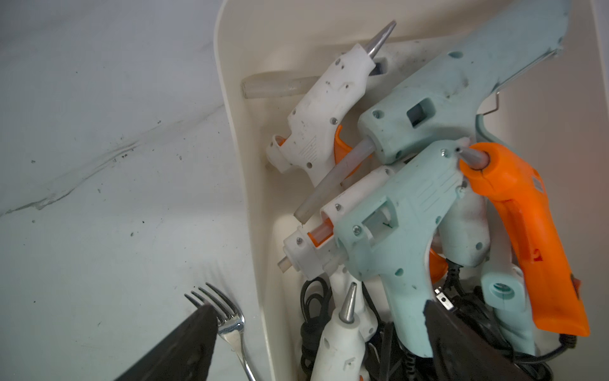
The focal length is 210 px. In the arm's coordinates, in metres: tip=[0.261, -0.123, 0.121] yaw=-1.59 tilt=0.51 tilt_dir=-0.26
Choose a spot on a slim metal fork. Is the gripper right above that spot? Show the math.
Slim metal fork: pixel (230, 321)
Going straight down, the gripper lands at: (306, 278)
Offset right in the picture ~ -0.063 m
Offset up in the picture ~ -0.057 m
Picture right, in the arm's axes = (cos(yaw), sin(yaw)) = (cos(-1.59), sin(-1.59)) = (-0.019, -1.000)
Picture up, in the arm's axes = (-sin(yaw), cos(yaw)) = (1.000, -0.019)
Move = offset right * picture right + offset up * picture up = -0.063 * (-0.019, -1.000) + (-0.057) * (1.000, -0.019) = (-0.056, 0.064) m
Goal = tip + move = (0.261, -0.123) + (-0.056, 0.064) = (0.205, -0.059) m
Distance to move = sqrt((-0.056)**2 + 0.064**2) = 0.085 m
Lined up (within 0.02 m)? 0.085 >= 0.02, so no
